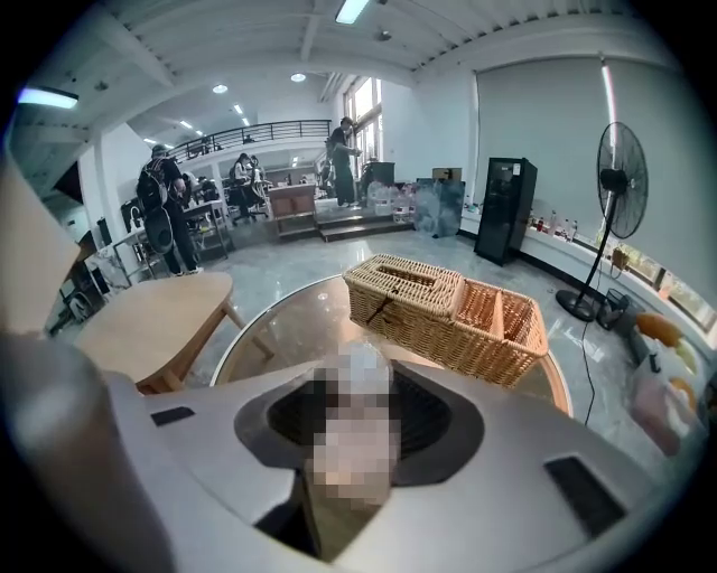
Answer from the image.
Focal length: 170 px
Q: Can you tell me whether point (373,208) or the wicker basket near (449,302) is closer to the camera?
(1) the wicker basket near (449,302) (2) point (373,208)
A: (1)
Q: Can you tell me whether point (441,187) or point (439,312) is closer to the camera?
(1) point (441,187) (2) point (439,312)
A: (2)
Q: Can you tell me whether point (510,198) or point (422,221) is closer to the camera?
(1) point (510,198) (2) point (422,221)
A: (1)
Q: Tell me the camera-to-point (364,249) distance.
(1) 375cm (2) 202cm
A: (2)
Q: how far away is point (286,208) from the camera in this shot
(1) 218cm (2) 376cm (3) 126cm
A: (1)
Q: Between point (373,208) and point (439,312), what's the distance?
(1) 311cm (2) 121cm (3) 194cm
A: (1)
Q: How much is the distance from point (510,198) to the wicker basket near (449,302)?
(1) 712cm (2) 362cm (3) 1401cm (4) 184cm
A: (4)
